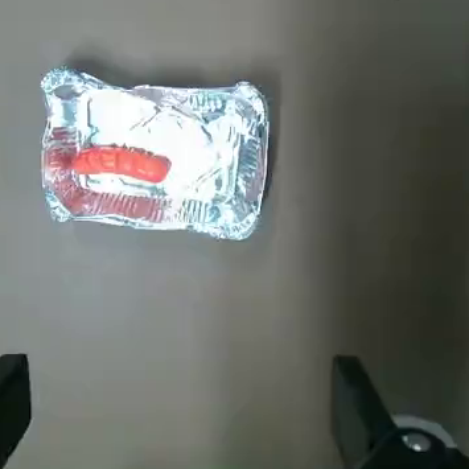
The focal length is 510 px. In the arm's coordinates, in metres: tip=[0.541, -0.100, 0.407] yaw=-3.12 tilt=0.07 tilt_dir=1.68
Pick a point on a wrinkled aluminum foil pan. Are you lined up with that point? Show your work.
Wrinkled aluminum foil pan: pixel (229, 171)
Going straight down, the gripper lands at: (207, 171)
Error right in the picture ≈ 0.023 m
Error up in the picture ≈ 0.001 m
Picture right, in the arm's axes = (cos(yaw), sin(yaw)) = (cos(-3.12), sin(-3.12)) = (-1.000, -0.022)
Picture up, in the arm's axes = (-sin(yaw), cos(yaw)) = (0.022, -1.000)
Move = error right · picture right + error up · picture up = 0.023 · (-1.000, -0.022) + 0.001 · (0.022, -1.000) = (-0.023, -0.002) m
Target = tip + move = (0.541, -0.100) + (-0.023, -0.002) = (0.518, -0.102) m
Distance to move = √((-0.023)² + (-0.002)²) = 0.023 m
Lined up (within 0.02 m)? 0.023 ≥ 0.02, so no
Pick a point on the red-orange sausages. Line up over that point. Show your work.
Red-orange sausages: pixel (122, 164)
Going straight down, the gripper lands at: (207, 171)
Error right in the picture ≈ -0.090 m
Error up in the picture ≈ 0.008 m
Picture right, in the arm's axes = (cos(yaw), sin(yaw)) = (cos(-3.12), sin(-3.12)) = (-1.000, -0.022)
Picture up, in the arm's axes = (-sin(yaw), cos(yaw)) = (0.022, -1.000)
Move = error right · picture right + error up · picture up = -0.090 · (-1.000, -0.022) + 0.008 · (0.022, -1.000) = (0.090, -0.006) m
Target = tip + move = (0.541, -0.100) + (0.090, -0.006) = (0.631, -0.106) m
Distance to move = √(0.090² + (-0.006)²) = 0.090 m
Already lined up (within 0.02 m)? 0.090 ≥ 0.02, so no
